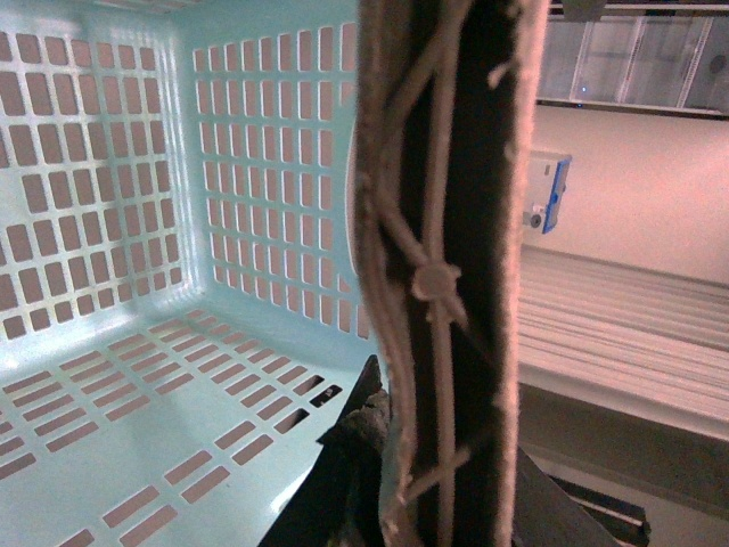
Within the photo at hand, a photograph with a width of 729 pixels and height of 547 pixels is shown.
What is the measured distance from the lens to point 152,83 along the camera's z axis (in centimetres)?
29.6

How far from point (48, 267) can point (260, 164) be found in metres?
0.147

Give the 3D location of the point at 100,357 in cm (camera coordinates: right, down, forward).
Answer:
(-17.6, 5.2, 30.2)

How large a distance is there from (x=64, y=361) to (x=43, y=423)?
0.173 feet

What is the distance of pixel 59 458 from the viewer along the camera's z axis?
9.28 inches

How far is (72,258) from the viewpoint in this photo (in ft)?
0.951

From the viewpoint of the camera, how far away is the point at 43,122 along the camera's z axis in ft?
0.846

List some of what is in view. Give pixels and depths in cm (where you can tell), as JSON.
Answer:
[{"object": "basket", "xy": [137, 228], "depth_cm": 31.7}, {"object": "white tie", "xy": [435, 282]}]

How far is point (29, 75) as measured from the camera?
0.248 m

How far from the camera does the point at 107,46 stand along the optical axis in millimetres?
271

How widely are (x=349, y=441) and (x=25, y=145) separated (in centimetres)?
27.7

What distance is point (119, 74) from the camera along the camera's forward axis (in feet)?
0.920

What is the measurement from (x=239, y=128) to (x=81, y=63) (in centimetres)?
9.5

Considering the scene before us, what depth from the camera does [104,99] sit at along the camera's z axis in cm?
27.8

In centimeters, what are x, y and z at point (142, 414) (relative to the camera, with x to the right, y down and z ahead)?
(-12.8, 7.9, 26.3)
